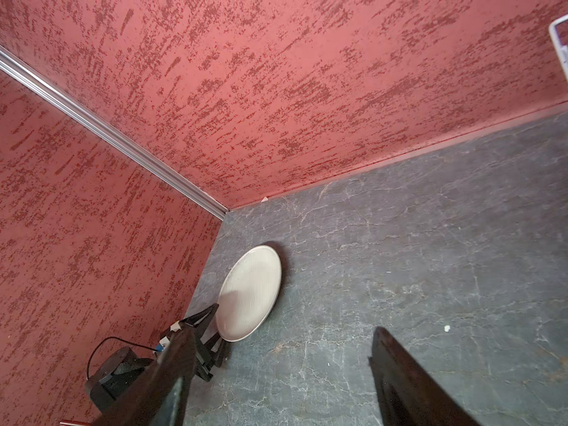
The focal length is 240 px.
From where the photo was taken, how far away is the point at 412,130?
17.49 inches

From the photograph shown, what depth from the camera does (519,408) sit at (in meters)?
0.24

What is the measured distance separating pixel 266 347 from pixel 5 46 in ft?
2.76

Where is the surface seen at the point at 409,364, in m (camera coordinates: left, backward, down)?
(-0.038, -0.074, 0.043)

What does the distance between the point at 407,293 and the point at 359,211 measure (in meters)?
0.17

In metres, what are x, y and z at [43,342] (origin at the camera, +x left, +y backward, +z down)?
(0.532, -0.524, 0.267)

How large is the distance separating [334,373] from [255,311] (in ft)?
0.69

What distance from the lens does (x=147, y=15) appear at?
0.38 meters

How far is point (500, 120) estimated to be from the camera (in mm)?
381

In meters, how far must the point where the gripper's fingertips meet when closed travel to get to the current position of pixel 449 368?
0.29

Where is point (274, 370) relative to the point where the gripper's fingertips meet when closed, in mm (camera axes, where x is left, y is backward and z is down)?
(15, -332, 211)

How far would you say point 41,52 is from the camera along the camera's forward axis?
50.6 cm

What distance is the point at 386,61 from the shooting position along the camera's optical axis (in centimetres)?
35.5

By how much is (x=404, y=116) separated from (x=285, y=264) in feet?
1.18

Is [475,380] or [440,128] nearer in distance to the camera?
[475,380]

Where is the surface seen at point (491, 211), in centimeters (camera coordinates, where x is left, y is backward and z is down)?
(-28.0, -32.9, -0.3)

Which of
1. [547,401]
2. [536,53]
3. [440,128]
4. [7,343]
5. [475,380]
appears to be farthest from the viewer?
[7,343]

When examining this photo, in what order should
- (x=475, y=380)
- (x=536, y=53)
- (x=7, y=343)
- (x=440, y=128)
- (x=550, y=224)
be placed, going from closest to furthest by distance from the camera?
(x=475, y=380)
(x=550, y=224)
(x=536, y=53)
(x=440, y=128)
(x=7, y=343)

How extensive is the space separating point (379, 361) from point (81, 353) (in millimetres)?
752

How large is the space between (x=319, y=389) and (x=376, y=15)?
497 mm

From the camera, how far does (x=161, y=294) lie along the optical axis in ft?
2.37

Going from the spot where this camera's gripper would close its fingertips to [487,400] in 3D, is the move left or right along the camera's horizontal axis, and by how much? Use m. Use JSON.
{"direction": "right", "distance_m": 0.210}

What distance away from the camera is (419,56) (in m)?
0.34

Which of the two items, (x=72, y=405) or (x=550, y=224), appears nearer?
(x=550, y=224)

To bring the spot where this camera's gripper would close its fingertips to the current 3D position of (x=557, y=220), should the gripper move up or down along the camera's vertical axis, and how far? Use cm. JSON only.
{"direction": "up", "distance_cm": 4.1}

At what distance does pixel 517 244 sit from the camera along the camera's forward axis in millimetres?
294

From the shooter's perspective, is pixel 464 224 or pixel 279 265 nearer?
pixel 464 224
